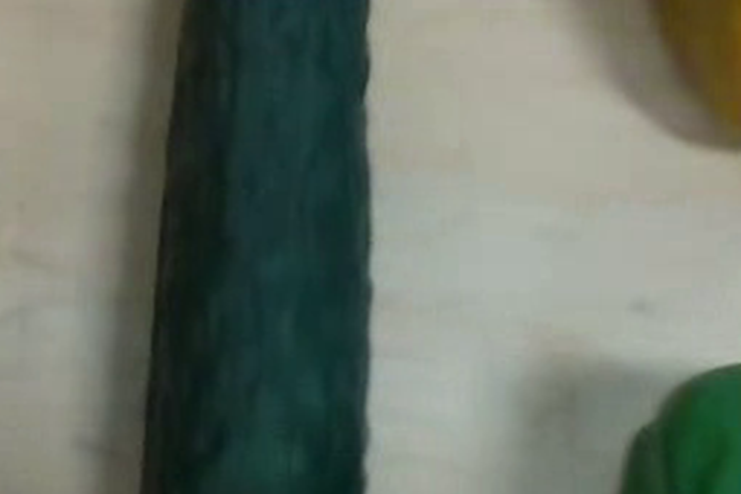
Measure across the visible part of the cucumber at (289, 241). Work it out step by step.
True span ≈ 3.4 cm
Edges: (161, 236), (370, 245)
Span in the image = sqrt((370 - 161)^2 + (245 - 236)^2) = 209 px
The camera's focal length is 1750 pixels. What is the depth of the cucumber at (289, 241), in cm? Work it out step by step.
Distance from the camera = focal length * true span / span in the image = 1750 * 3.4 / 209 = 28.5 cm
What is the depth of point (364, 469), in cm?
27.9
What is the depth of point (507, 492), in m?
0.30
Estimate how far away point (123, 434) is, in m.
0.30
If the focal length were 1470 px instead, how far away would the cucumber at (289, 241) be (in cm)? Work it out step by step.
Distance from the camera = focal length * true span / span in the image = 1470 * 3.4 / 209 = 23.9 cm
